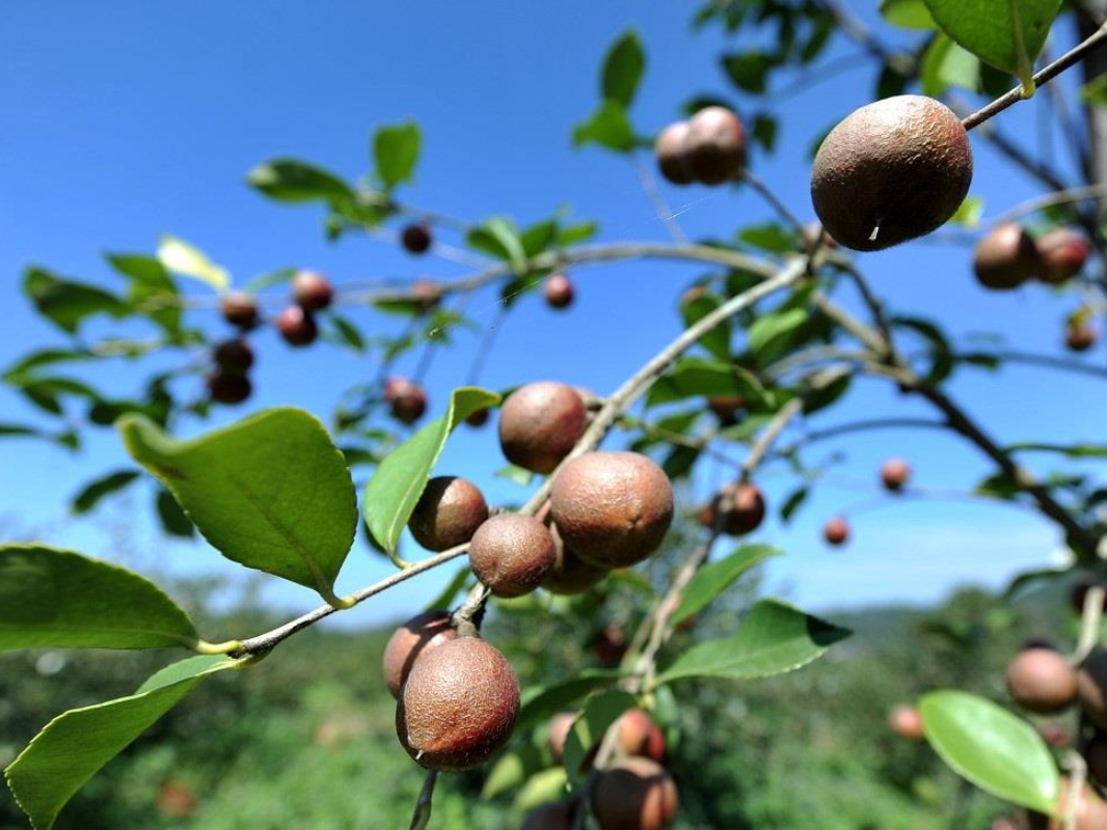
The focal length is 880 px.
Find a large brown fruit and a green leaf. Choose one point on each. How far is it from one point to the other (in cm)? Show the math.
Large brown fruit: pixel (891, 172), depth ≈ 16.8 cm
Green leaf: pixel (262, 490), depth ≈ 18.8 cm
Difference in the image plane ≈ 14.2 cm
Depth difference = 18.8 − 16.8 = 2.0 cm
Total distance = √(difference in the image plane² + depth difference²) = √(14.2² + 2.0²) = 14.3 cm
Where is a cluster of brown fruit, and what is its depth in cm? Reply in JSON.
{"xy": [1028, 256], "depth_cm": 38.3}
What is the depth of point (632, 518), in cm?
21.5
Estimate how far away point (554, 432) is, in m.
0.247
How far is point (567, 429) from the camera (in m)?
0.249
